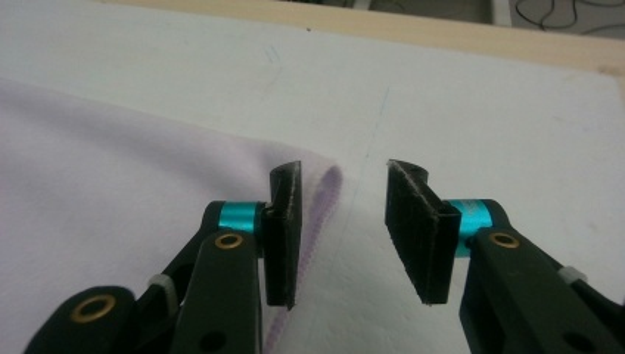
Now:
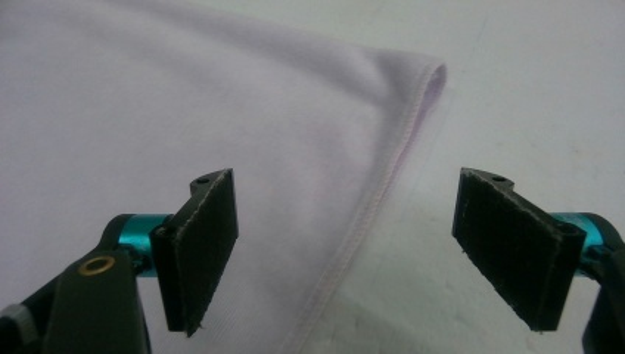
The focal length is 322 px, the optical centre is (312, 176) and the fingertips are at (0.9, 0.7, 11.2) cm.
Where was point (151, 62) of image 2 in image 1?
out of view
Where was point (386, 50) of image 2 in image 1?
[272, 144]
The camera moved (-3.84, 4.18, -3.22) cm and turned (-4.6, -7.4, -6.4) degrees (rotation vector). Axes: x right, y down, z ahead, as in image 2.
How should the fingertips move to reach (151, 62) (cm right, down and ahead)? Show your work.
Match in image 1: out of view, so can't triangulate
Estimated depth ≈ 22.4 cm
Right of the camera = (x − centre x) × depth ÷ focal length = (151 − 312) × 22.4 ÷ 322 = -11.2 cm
Down from the camera = (y − centre y) × depth ÷ focal length = (62 − 176) × 22.4 ÷ 322 = -7.9 cm
Offset = (right, down, depth) − fingertips = (-11.2, -7.9, 22.4) − (0.9, 0.7, 11.2) = (-12.1, -8.6, 11.2) cm
Is that point where the fingertips would close? no
